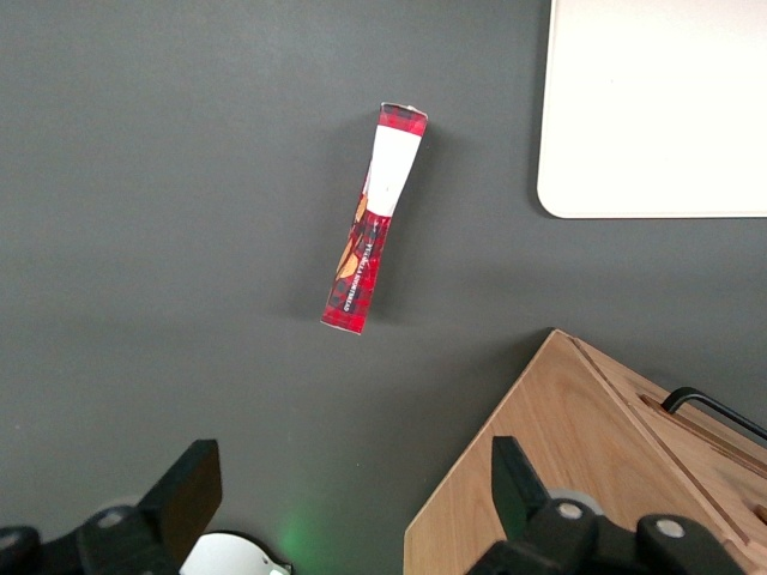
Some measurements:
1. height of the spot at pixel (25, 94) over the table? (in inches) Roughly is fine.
0 inches
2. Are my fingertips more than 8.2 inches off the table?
Yes
